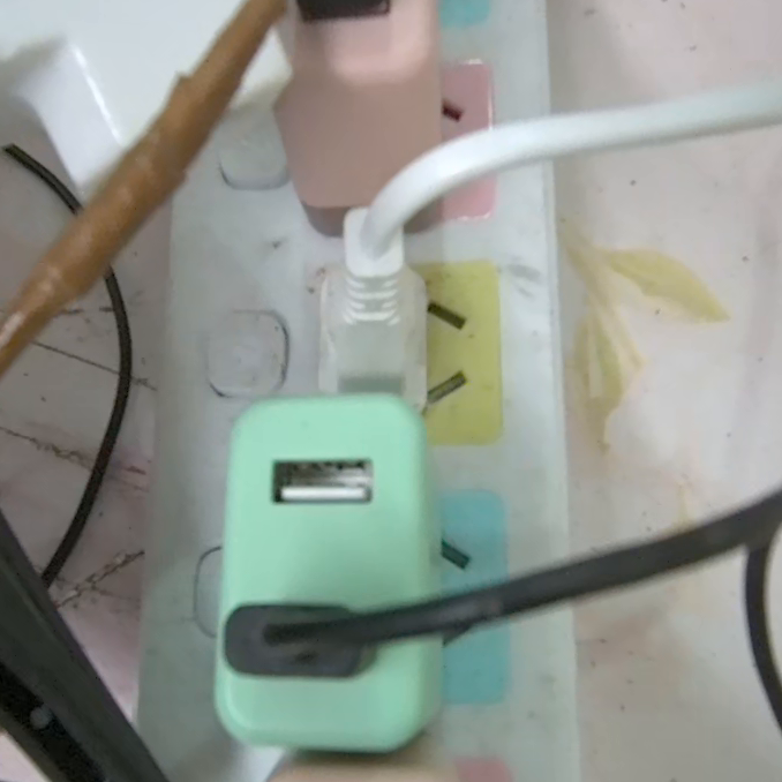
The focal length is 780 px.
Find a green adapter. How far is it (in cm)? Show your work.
Location: (328, 486)
Edge pixels: (221, 566), (436, 576)
Span in pixels = sqrt((436 - 221)^2 + (576 - 566)^2) = 215 px
Actual span: about 2.5 cm
Depth = focal length * actual span / span in pixels = 780 * 2.5 / 215 = 9.1 cm
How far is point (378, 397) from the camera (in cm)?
9.4
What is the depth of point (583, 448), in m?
0.169
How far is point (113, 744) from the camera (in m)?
0.112
